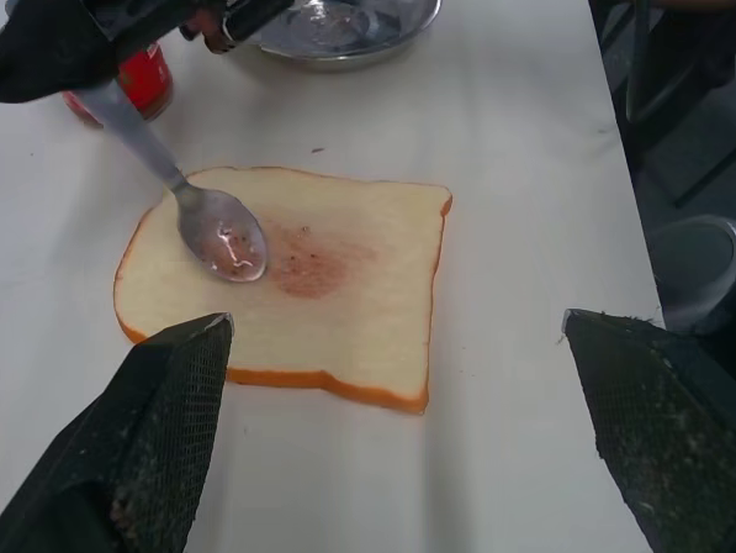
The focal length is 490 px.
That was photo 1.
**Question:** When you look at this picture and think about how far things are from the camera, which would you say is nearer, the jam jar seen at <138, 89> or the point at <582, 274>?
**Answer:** The point at <582, 274>

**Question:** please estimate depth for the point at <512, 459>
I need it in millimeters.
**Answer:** 175 millimeters

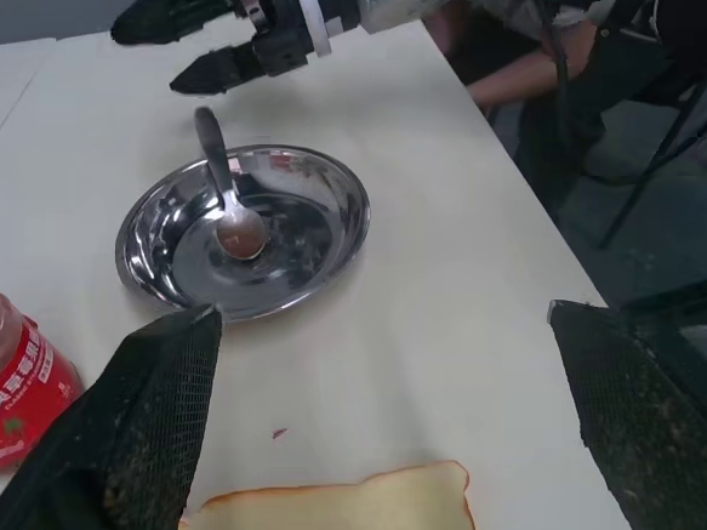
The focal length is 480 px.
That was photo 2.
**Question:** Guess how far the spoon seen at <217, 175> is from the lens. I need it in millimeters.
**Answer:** 270 millimeters

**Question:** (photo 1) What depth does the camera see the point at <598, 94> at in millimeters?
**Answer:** 290 millimeters

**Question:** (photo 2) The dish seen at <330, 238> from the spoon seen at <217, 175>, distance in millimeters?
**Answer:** 73 millimeters

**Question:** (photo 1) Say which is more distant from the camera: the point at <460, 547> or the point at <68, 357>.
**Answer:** The point at <68, 357>

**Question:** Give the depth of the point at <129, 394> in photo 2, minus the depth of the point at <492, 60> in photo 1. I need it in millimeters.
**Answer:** -242 millimeters

